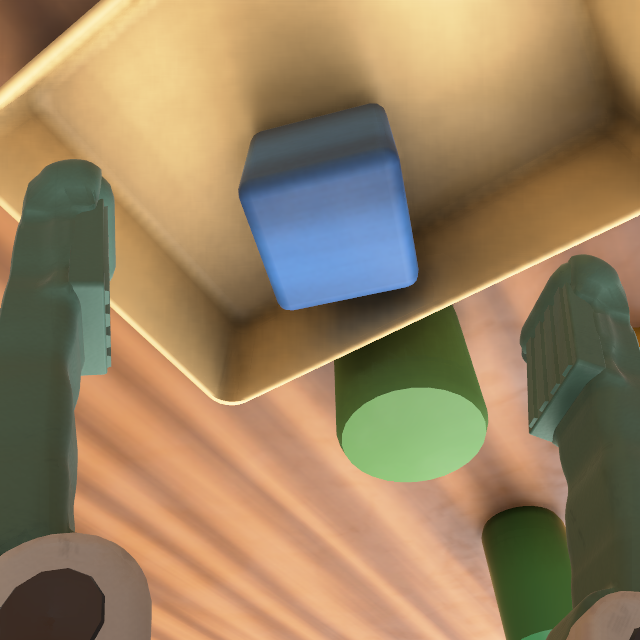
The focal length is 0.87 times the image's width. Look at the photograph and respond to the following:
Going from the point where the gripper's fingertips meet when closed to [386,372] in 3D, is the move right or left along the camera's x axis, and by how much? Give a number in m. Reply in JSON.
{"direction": "right", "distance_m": 0.021}

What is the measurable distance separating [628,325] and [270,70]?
141 mm

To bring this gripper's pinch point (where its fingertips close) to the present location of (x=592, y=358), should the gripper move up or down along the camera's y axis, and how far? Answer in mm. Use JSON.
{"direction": "down", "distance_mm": 21}

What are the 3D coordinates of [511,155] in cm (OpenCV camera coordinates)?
(7.2, -6.2, 21.3)

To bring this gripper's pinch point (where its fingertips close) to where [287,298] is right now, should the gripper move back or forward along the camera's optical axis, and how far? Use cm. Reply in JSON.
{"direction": "forward", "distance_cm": 5.6}

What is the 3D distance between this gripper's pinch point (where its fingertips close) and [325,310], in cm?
9.5

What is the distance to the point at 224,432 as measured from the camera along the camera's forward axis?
1.031 feet

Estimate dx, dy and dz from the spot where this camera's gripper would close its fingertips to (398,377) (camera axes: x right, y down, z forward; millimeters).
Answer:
(25, 35, 70)

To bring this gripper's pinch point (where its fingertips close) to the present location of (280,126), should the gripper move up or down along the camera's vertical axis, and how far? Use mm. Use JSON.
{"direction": "up", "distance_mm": 55}

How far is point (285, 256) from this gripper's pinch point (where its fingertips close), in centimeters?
4.8

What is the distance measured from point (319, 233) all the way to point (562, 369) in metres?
0.090

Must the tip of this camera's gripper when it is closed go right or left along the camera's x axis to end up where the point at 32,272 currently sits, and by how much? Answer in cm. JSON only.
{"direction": "left", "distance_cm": 5.2}

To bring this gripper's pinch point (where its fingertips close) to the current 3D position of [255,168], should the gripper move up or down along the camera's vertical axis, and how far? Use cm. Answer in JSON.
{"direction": "up", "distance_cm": 3.3}

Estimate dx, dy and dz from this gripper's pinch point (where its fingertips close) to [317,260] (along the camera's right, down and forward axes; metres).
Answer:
(-0.004, -0.005, 0.046)

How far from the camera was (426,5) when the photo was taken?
18.2cm

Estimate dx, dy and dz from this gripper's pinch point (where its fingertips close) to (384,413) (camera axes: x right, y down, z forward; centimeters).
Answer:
(2.0, 4.9, 7.4)

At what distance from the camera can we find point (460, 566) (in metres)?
0.404

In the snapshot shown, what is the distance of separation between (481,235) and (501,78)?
0.054 meters

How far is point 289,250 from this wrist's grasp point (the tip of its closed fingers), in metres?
0.047

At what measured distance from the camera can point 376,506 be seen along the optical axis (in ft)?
1.176
